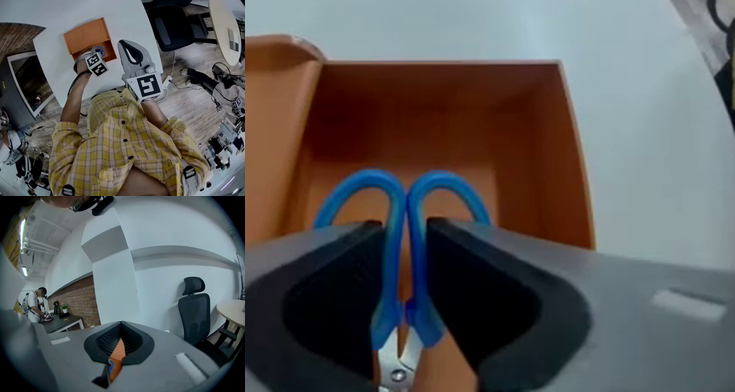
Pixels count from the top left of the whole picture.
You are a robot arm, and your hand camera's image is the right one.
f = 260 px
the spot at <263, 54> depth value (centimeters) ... 7.9
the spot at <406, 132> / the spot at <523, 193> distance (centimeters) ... 7.7
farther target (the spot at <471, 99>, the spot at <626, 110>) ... spot at <626, 110>
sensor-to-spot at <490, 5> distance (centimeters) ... 18.0
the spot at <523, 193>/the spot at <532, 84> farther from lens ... spot at <523, 193>
